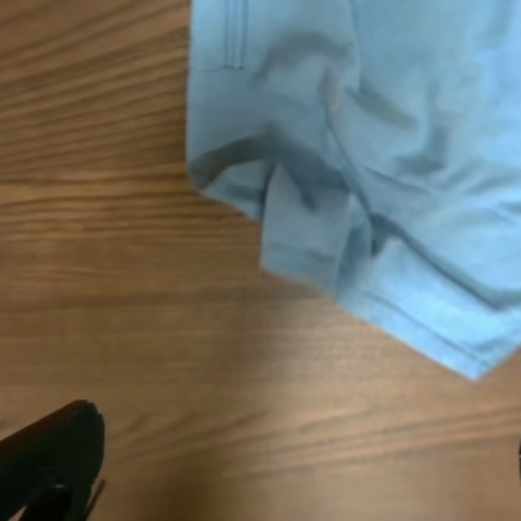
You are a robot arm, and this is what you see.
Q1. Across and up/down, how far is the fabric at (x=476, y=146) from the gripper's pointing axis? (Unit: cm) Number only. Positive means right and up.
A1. 7.9, 2.2

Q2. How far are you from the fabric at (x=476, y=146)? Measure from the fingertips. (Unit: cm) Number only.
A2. 17.9

